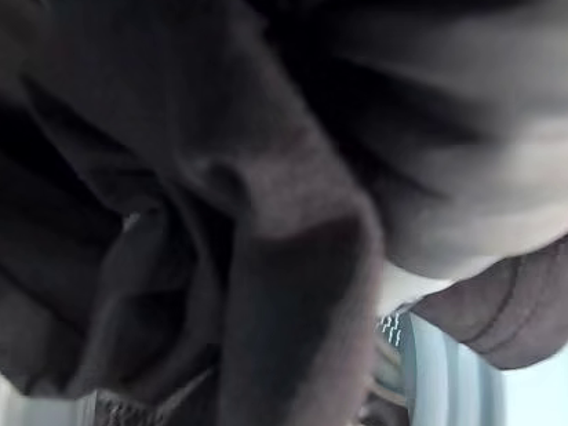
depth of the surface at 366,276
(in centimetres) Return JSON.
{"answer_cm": 6.7}
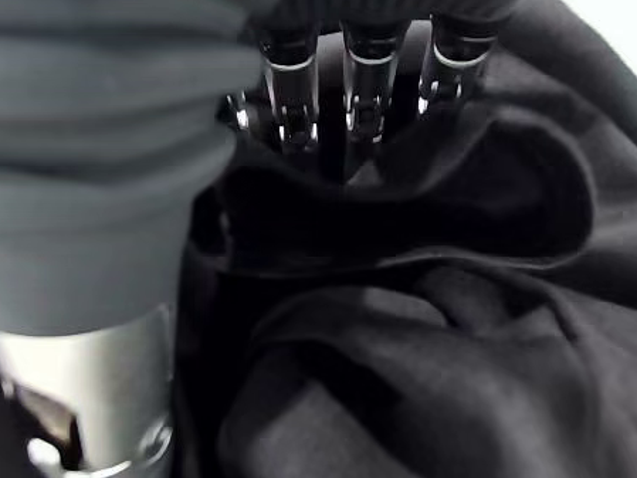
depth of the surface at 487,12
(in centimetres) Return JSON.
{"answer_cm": 7.4}
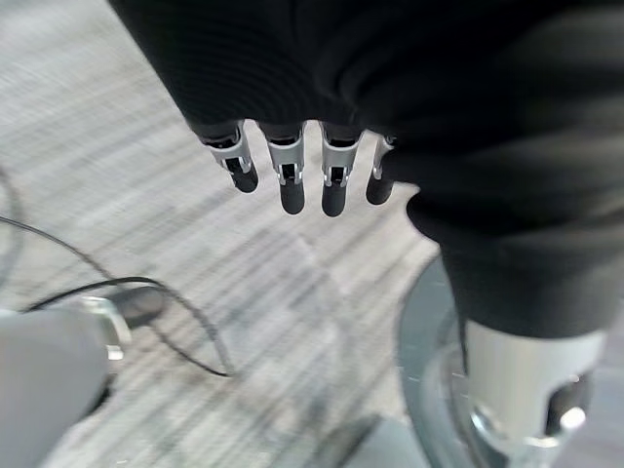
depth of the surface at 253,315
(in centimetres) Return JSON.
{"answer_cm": 56.3}
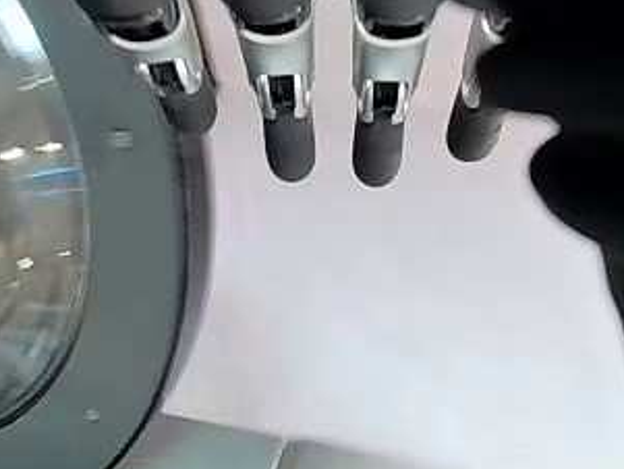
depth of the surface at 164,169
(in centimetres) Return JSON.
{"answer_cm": 30.7}
